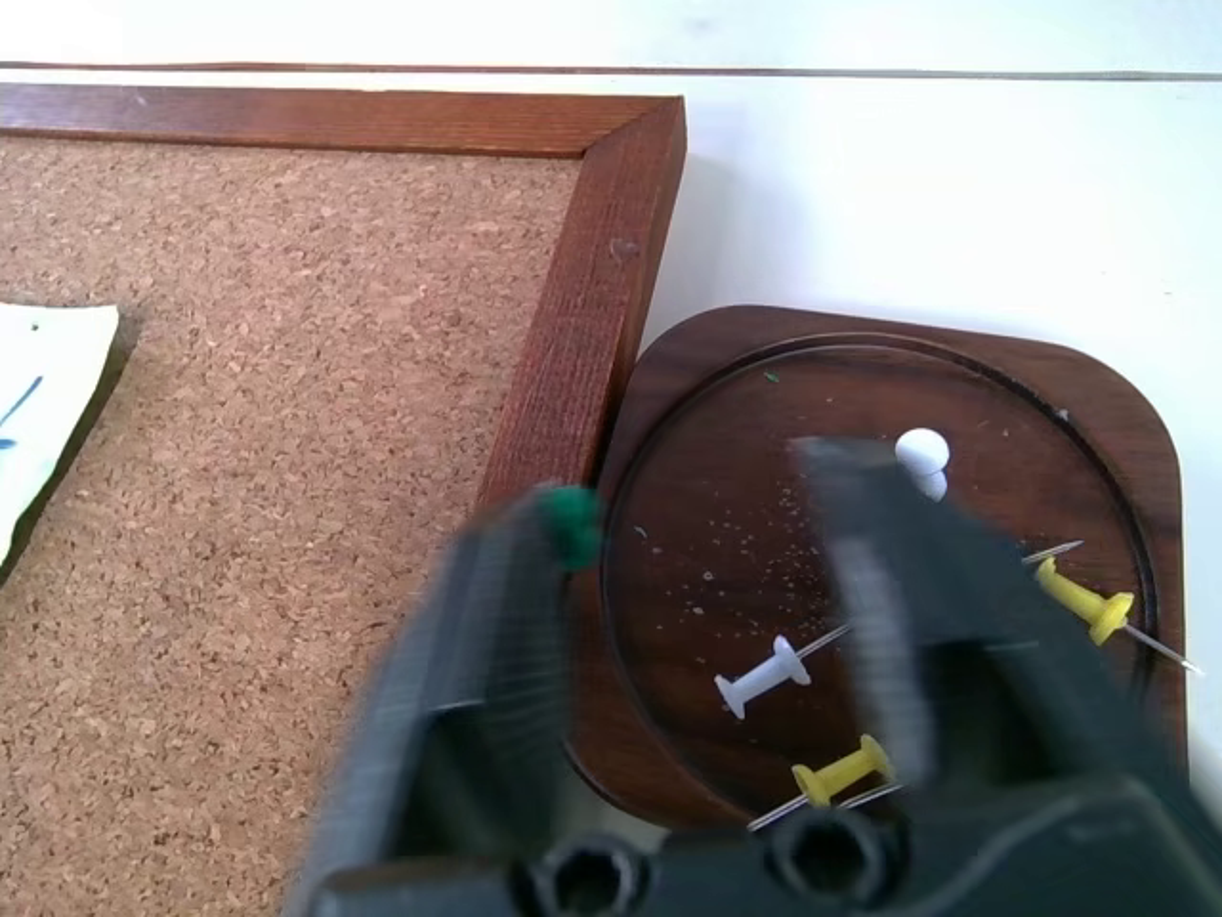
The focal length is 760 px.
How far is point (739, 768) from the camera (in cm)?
11.1
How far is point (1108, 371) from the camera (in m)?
0.128
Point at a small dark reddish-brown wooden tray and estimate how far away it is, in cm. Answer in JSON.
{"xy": [1089, 411], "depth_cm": 12.6}
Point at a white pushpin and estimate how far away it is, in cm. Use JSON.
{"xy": [766, 679], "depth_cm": 11.6}
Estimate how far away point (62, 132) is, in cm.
18.8
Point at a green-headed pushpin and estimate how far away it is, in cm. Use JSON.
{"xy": [568, 524], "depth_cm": 11.9}
